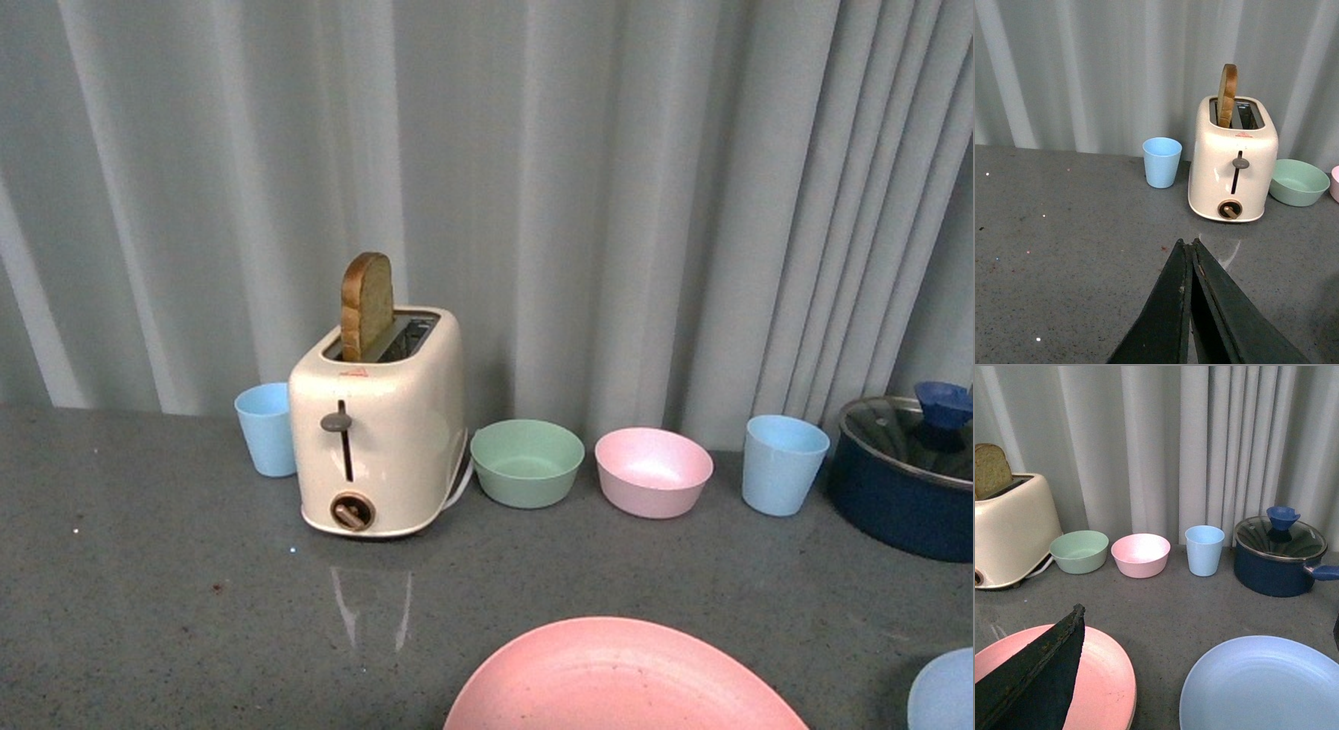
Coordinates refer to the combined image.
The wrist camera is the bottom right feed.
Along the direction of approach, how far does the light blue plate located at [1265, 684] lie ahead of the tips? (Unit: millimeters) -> 172 mm
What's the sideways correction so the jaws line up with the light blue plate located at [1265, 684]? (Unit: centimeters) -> 9.8 cm to the right
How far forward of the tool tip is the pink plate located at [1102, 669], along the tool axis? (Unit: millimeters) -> 186 mm
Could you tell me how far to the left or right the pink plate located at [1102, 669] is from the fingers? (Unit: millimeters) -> 113 mm to the left
